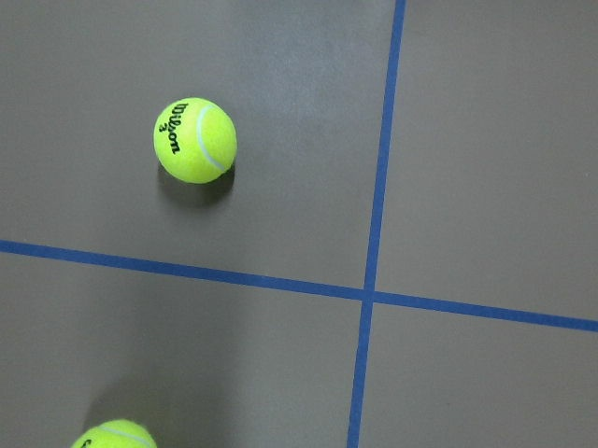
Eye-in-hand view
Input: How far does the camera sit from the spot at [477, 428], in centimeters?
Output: It's 39.3 cm away.
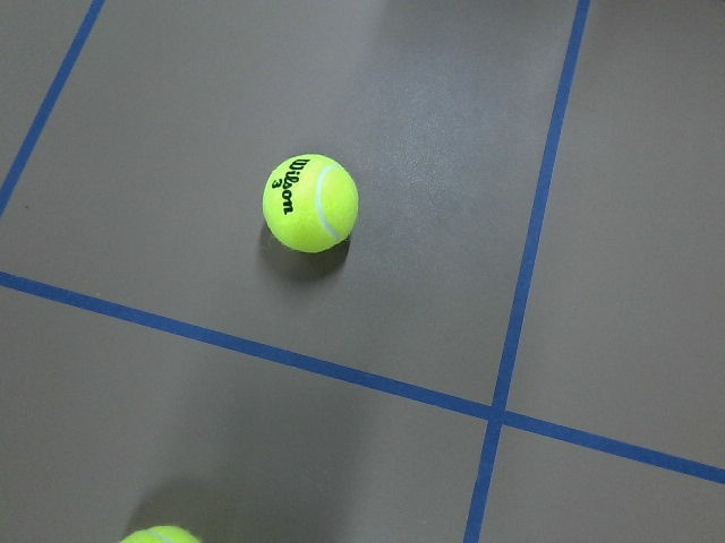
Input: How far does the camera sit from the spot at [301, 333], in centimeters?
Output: It's 38.6 cm away.
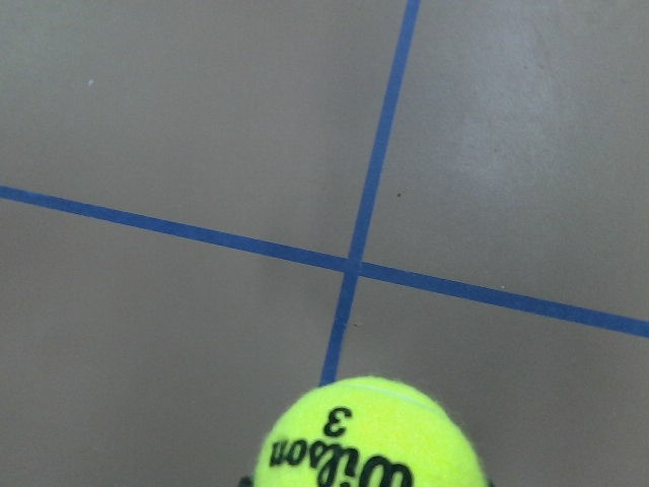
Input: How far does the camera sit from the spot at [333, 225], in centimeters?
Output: It's 35.6 cm away.
